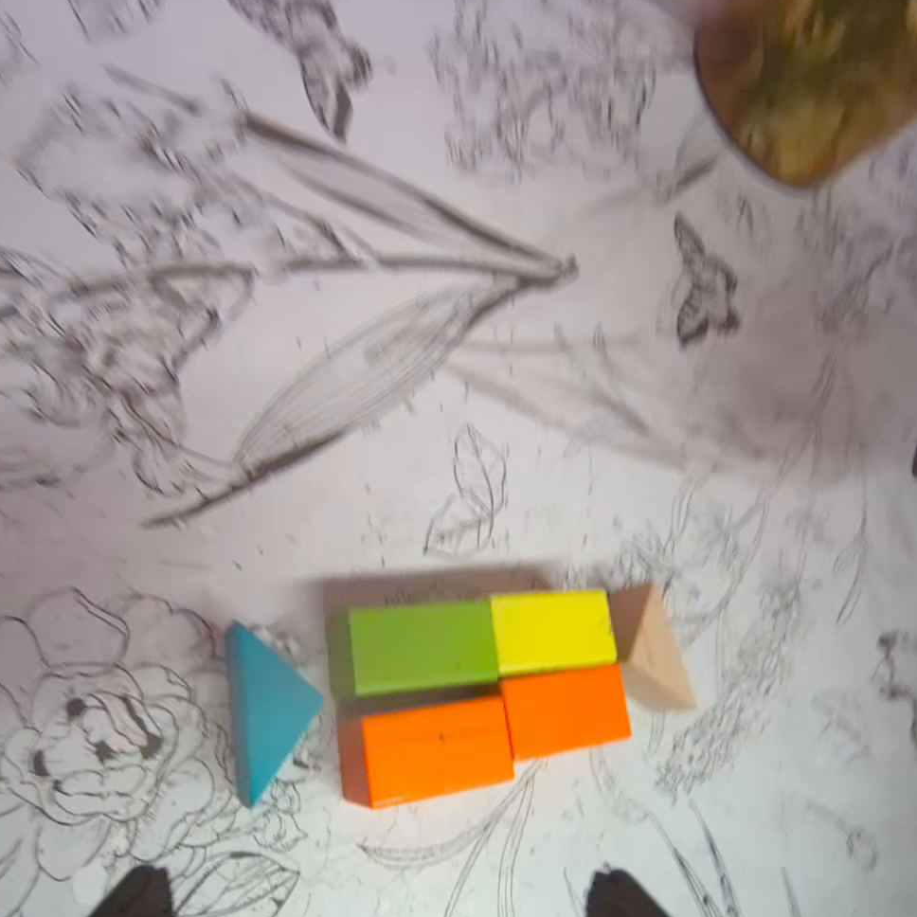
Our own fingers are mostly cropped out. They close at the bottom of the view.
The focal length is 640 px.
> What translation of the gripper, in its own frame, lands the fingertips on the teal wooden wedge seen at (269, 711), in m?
left 0.039 m, down 0.057 m, forward 0.107 m
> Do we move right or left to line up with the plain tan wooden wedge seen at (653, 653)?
right
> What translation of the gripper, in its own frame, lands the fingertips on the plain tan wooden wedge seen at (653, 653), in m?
right 0.118 m, down 0.079 m, forward 0.168 m
